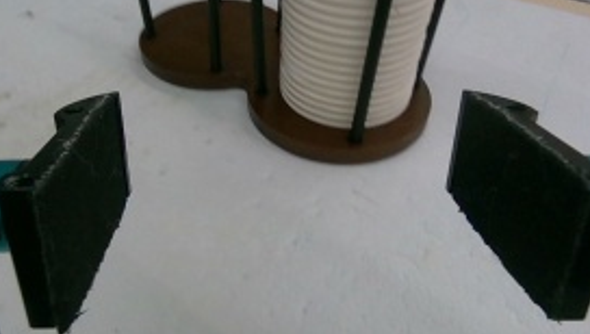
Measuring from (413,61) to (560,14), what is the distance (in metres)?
0.209

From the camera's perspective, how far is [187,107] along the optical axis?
11.00 inches

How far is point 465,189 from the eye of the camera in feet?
0.371

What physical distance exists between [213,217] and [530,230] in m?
0.155

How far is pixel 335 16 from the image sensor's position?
21.3 cm

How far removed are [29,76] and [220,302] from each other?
213mm

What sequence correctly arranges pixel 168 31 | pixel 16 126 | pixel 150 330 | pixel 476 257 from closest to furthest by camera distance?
1. pixel 150 330
2. pixel 476 257
3. pixel 16 126
4. pixel 168 31

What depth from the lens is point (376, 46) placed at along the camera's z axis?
0.685 feet

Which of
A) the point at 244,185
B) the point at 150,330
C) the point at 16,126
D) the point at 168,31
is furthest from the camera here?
the point at 168,31

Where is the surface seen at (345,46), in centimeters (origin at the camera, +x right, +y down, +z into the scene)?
(2.3, -5.7, 22.2)

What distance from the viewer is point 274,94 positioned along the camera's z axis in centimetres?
27.2

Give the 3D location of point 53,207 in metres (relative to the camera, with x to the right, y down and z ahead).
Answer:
(-0.038, 0.006, 0.071)

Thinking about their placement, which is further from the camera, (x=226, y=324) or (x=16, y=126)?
(x=16, y=126)

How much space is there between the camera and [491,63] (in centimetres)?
32.6

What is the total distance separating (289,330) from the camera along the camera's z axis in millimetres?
186

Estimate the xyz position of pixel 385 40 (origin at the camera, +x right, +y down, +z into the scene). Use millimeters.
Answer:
(41, -59, 222)

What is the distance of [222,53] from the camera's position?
30.4 centimetres

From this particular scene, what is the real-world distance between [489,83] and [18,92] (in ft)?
0.988

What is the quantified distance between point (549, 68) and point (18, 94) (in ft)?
1.136

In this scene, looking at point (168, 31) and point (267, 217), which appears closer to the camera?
point (267, 217)

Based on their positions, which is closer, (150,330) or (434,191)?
(150,330)

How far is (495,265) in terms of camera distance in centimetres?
21.3

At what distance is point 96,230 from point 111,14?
32.2cm
